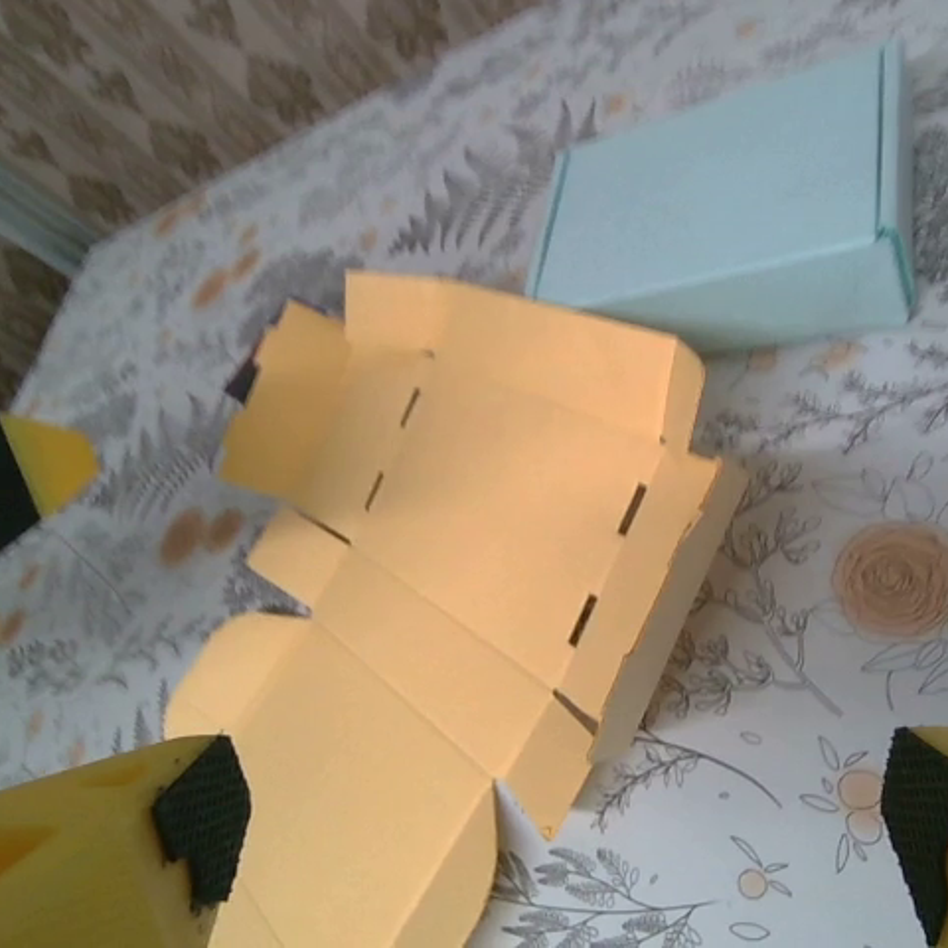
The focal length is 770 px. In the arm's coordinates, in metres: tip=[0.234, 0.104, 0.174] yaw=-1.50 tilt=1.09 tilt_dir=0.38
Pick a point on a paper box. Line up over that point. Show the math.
Paper box: pixel (496, 538)
Where the gripper would land: (866, 869)
Error right in the image ≈ -0.118 m
Error up in the image ≈ 0.131 m
Image right, in the arm's axes = (cos(yaw), sin(yaw)) = (cos(-1.50), sin(-1.50)) = (0.071, -0.997)
Image up, in the arm's axes = (-sin(yaw), cos(yaw)) = (0.997, 0.071)
Move = error right × image right + error up × image up = -0.118 × (0.071, -0.997) + 0.131 × (0.997, 0.071) = (0.122, 0.127) m
Goal = tip + move = (0.234, 0.104) + (0.122, 0.127) = (0.356, 0.231) m
Distance to move = √(0.122² + 0.127²) = 0.176 m
Already lined up (within 0.02 m)? 0.176 ≥ 0.02, so no
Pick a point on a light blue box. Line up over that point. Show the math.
Light blue box: pixel (741, 222)
Where the gripper would land: (866, 869)
Error right in the image ≈ 0.012 m (measured in the arm's xy plane; from this camera angle, the point appears left of the landing spot)
Error up in the image ≈ 0.214 m
Image right, in the arm's axes = (cos(yaw), sin(yaw)) = (cos(-1.50), sin(-1.50)) = (0.071, -0.997)
Image up, in the arm's axes = (-sin(yaw), cos(yaw)) = (0.997, 0.071)
Move = error right × image right + error up × image up = 0.012 × (0.071, -0.997) + 0.214 × (0.997, 0.071) = (0.214, 0.003) m
Goal = tip + move = (0.234, 0.104) + (0.214, 0.003) = (0.448, 0.107) m
Distance to move = √(0.214² + 0.003²) = 0.214 m
Already lined up (within 0.02 m)? 0.214 ≥ 0.02, so no
